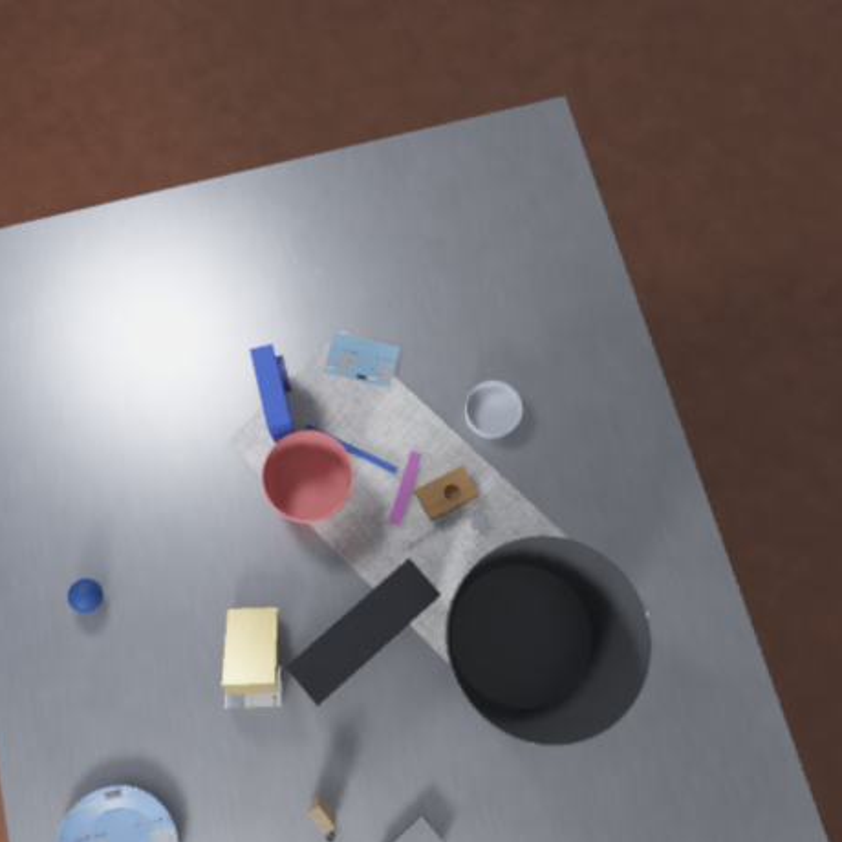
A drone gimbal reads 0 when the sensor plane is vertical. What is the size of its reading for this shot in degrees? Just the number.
76
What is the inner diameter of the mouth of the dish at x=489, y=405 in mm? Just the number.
66
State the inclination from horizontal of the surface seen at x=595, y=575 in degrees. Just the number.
82
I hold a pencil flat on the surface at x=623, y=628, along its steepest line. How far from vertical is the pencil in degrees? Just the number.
8
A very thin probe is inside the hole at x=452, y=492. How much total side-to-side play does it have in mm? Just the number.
20
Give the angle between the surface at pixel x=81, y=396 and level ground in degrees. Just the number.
0
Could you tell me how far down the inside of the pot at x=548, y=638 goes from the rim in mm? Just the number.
136
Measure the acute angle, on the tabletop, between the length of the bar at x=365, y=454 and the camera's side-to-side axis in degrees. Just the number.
26
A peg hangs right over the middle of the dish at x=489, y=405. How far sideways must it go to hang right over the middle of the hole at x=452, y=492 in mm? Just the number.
116
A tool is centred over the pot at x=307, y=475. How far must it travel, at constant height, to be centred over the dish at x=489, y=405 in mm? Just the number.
240
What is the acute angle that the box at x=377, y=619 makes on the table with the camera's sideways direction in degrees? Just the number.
42
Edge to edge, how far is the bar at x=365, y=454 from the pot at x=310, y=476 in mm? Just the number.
11
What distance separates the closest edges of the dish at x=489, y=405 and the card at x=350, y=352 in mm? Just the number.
95
